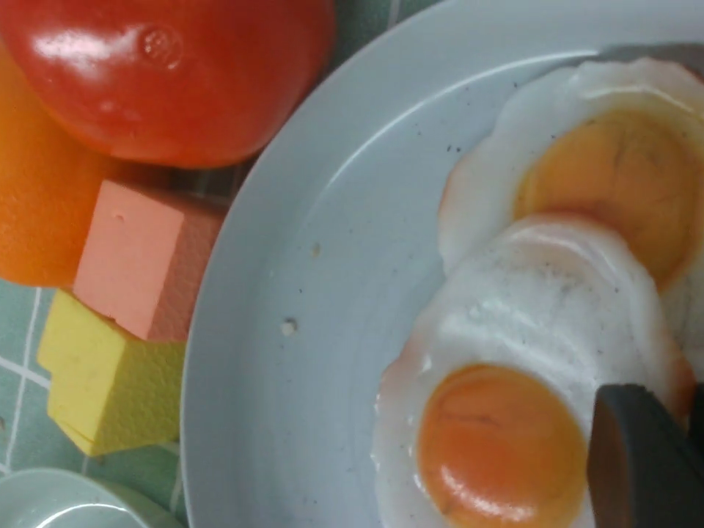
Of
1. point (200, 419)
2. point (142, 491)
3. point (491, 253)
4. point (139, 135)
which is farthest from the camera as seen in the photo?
point (142, 491)

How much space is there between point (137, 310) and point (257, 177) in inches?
1.86

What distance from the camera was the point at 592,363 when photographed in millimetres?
120

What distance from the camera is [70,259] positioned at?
8.18 inches

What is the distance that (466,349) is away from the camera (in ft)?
0.449

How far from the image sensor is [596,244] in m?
0.121

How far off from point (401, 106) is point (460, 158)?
0.021m

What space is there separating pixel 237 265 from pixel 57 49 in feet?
0.213

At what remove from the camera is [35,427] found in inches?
10.59

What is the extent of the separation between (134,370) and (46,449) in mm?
103

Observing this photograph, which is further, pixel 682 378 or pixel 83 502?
pixel 83 502

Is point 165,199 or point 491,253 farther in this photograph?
point 165,199

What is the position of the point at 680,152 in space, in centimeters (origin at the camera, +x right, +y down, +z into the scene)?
(6.2, -2.1, 12.3)

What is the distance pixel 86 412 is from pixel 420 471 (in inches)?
4.03

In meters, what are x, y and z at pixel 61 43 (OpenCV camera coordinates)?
(-0.062, -0.048, 0.151)

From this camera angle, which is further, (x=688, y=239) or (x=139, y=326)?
(x=139, y=326)

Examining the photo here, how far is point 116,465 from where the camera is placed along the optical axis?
23.6cm

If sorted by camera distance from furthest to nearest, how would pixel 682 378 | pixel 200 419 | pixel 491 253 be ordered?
1. pixel 200 419
2. pixel 491 253
3. pixel 682 378

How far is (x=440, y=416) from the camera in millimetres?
137

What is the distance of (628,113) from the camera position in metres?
0.128

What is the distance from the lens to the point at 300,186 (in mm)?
176

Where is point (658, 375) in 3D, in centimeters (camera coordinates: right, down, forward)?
(5.4, 2.0, 11.3)

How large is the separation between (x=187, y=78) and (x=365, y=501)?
10.9cm
